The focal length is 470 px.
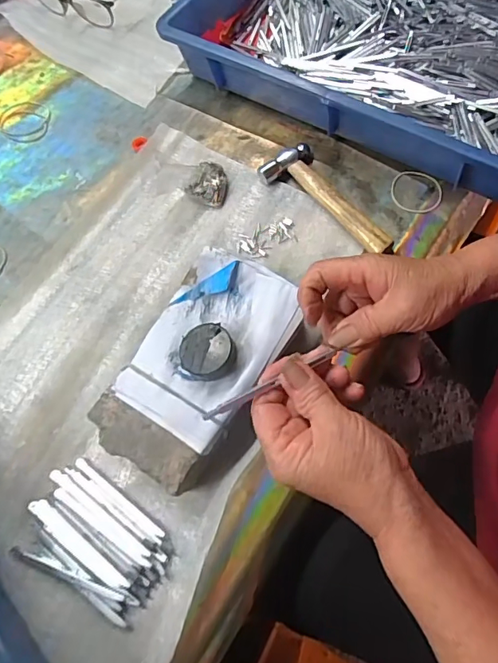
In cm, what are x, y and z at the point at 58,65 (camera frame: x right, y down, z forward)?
(-22.7, -32.9, 56.5)

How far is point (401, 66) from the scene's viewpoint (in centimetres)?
44.7

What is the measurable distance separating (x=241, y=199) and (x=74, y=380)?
214 millimetres

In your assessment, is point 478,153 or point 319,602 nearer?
point 478,153

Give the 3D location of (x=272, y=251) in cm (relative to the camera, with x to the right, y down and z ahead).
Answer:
(2.6, -8.4, 45.9)

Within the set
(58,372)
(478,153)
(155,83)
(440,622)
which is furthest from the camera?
(155,83)

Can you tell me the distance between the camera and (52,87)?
558 millimetres

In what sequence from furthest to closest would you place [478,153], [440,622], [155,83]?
[155,83], [478,153], [440,622]

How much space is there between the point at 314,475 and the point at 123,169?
1.223 feet

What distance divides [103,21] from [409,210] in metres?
0.463

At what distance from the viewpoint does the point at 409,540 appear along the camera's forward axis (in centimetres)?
28.5

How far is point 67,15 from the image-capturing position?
578mm

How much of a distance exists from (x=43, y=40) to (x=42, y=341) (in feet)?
1.270

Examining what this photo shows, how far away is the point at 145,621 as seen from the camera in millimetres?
395

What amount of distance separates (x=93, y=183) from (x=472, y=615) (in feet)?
1.563

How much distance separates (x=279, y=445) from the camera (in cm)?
31.0

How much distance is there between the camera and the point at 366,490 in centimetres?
29.0

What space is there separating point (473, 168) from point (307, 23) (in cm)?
29.7

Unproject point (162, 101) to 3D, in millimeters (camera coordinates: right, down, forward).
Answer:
(-99, -273, 529)

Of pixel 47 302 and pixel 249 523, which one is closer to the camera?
pixel 249 523

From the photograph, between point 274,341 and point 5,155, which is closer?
point 274,341

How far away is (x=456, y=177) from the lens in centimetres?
41.6

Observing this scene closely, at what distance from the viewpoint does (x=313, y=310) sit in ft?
1.045
